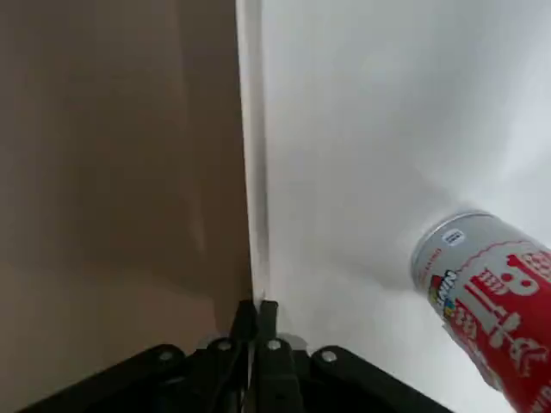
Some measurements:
How far apart, point to point, are point x=350, y=209 and point x=194, y=288, in m? A rough figure will do. -> Roughly 0.09 m.
Of point x=194, y=288 and point x=283, y=281, which sits deeper in the scene? -> Point x=194, y=288.
Point x=154, y=258 or point x=350, y=209, which one's closer? -> Point x=350, y=209.
From this vantage point, how far off is point x=265, y=16, in m? A rough figure will do. -> Roughly 0.11 m.
What's the depth to point x=249, y=308, in m? A rough figure will do. -> Roughly 0.14 m.
what depth is point x=414, y=15 at
[m] A rough figure will do. -> Roughly 0.11 m.
